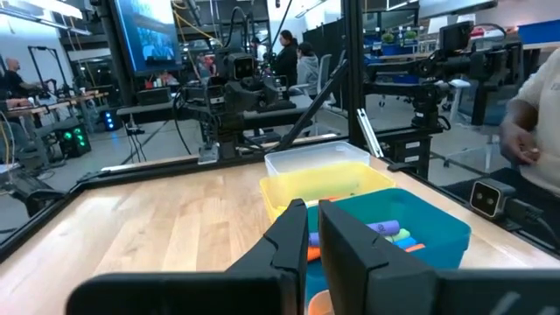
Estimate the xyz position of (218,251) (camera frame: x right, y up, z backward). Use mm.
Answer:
(-93, -132, -410)

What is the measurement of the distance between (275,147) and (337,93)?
23.8 cm

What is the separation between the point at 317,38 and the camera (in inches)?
172.34

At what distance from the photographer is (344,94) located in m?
0.785

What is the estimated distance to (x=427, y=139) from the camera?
844 mm

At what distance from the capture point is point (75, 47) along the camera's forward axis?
475.8cm

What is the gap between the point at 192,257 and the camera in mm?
403

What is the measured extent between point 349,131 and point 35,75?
18.240 ft

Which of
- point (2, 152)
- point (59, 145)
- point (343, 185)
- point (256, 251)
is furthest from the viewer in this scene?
point (59, 145)

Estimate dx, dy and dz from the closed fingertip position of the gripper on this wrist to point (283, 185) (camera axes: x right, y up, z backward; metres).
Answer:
(-0.007, -0.025, -0.380)

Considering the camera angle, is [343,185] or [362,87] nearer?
[343,185]

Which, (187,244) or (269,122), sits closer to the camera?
(187,244)

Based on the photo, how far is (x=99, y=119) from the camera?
5.195 metres

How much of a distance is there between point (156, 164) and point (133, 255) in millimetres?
410

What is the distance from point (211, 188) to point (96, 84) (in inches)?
217.94

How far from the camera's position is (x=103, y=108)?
5183mm

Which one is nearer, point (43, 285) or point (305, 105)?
point (43, 285)

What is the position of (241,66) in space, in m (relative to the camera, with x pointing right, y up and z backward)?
(-0.085, 0.198, -0.595)

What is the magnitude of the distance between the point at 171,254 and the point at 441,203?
438 millimetres

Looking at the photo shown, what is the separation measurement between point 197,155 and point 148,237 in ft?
1.287

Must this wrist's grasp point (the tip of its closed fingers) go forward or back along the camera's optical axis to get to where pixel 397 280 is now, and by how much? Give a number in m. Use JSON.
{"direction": "back", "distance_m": 0.063}

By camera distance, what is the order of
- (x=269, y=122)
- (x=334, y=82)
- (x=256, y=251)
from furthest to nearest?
(x=269, y=122)
(x=334, y=82)
(x=256, y=251)

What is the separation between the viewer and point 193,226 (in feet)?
1.587

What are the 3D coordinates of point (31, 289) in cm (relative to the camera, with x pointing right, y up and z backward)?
(-33.4, -17.1, -37.3)

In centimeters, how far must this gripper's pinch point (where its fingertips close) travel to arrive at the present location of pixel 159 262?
36.8

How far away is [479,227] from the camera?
39.6 centimetres

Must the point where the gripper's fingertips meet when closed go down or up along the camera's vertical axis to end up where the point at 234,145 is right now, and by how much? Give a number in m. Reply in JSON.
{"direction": "up", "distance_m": 0.058}
